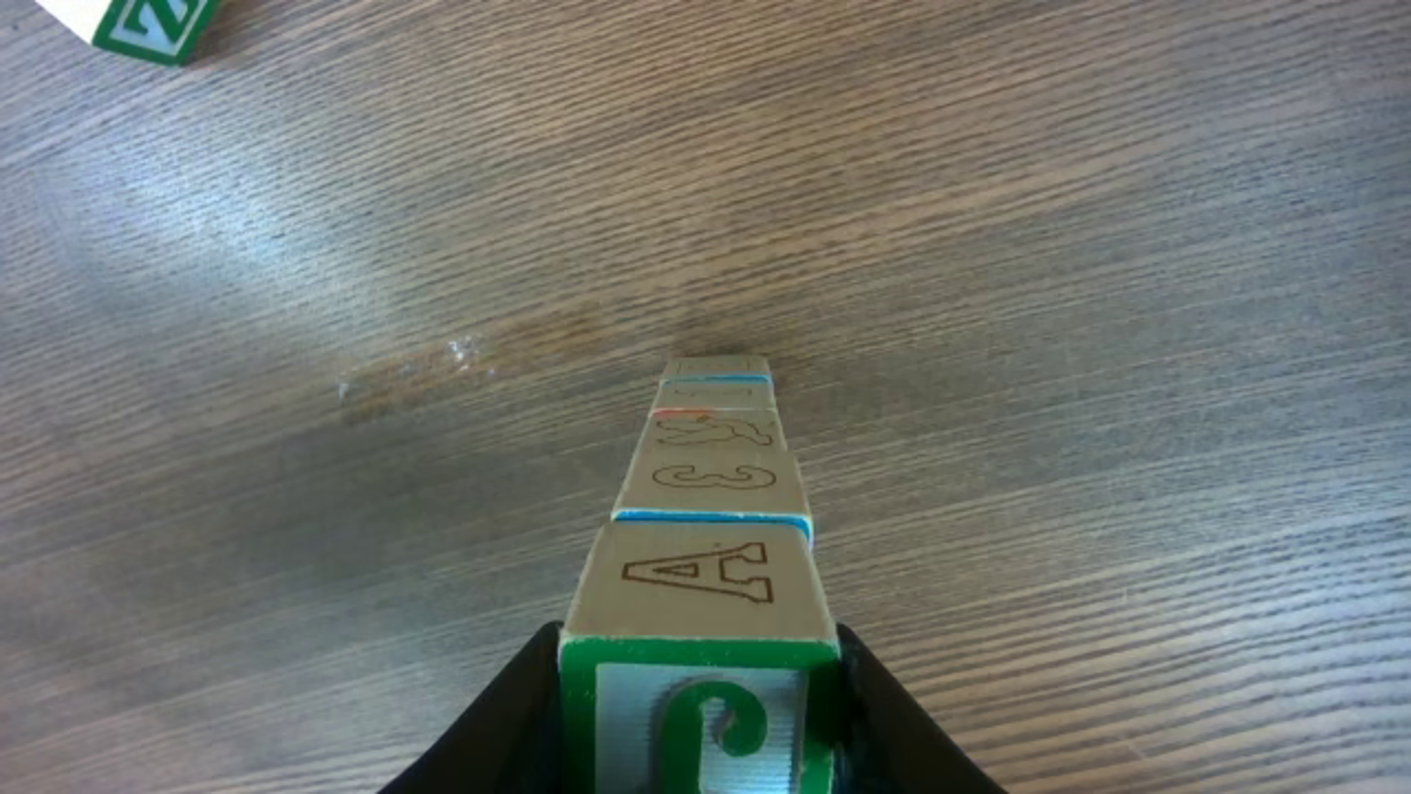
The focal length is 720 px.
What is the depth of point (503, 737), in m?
0.064
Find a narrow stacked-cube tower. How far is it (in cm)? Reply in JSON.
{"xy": [697, 647], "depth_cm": 7.6}
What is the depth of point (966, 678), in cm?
24.4
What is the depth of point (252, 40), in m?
0.206
